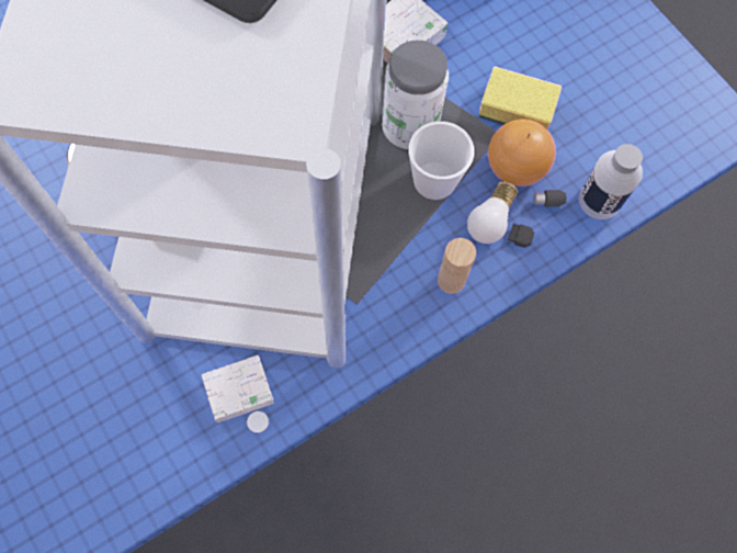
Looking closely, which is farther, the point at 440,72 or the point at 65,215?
the point at 440,72

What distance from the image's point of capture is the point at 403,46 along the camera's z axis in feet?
2.99

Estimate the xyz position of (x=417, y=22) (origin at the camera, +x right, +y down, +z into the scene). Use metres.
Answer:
(0.062, -0.325, 1.050)

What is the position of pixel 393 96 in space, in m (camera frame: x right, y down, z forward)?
(0.028, -0.203, 0.923)

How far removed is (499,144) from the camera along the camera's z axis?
95.7cm

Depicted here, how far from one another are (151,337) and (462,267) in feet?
1.17

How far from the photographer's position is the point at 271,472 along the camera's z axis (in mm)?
1587

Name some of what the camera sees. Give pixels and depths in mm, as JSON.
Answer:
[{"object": "bulb", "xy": [492, 214], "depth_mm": 942}, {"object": "cup", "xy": [439, 158], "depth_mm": 1002}, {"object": "sponge", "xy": [519, 99], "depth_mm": 1009}, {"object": "jar", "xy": [414, 90], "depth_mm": 897}]

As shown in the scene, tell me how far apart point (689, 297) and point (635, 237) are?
0.17 m

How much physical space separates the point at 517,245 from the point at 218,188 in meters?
0.44

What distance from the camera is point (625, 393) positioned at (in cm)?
165.5

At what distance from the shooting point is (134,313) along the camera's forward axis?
841 mm

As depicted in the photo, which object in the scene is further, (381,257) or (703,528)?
(703,528)

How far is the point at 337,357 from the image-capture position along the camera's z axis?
0.88m

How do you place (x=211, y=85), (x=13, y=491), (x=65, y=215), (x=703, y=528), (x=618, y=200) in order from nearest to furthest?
(x=211, y=85), (x=65, y=215), (x=13, y=491), (x=618, y=200), (x=703, y=528)

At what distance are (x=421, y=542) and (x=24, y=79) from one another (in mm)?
1254

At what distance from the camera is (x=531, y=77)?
40.26 inches

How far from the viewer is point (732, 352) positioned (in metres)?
1.69
